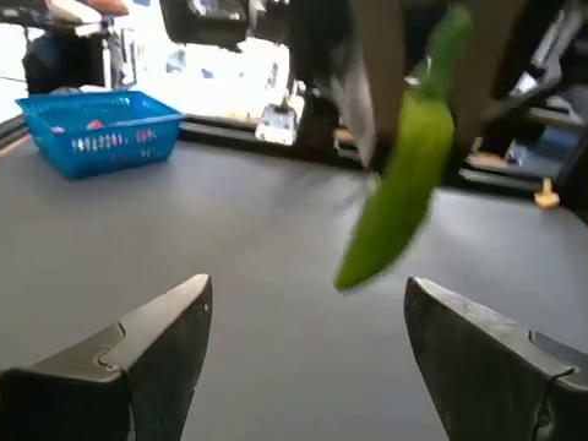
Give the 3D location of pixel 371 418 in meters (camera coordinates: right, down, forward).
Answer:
(0.046, 0.117, 0.236)

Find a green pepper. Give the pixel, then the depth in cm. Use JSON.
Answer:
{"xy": [403, 165], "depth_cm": 8.3}

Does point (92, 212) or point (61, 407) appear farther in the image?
point (92, 212)

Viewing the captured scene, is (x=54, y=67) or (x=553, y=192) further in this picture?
(x=54, y=67)

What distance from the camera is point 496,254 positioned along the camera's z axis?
0.43 metres

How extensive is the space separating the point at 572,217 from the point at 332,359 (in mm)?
461

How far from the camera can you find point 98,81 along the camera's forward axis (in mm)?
1955

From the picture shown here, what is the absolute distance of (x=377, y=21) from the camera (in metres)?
0.09

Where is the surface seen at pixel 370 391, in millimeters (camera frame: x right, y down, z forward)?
(48, 108, 252)

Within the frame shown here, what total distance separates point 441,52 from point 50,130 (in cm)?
38.9

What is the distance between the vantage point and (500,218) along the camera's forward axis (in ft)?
1.66

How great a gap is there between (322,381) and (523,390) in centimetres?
20.1

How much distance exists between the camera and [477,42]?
0.09m

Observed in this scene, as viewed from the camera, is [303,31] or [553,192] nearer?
[303,31]

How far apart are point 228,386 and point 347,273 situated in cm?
16.5

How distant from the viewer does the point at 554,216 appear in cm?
54.1

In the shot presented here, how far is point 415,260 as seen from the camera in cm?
38.9

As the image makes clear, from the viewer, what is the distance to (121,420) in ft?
0.20
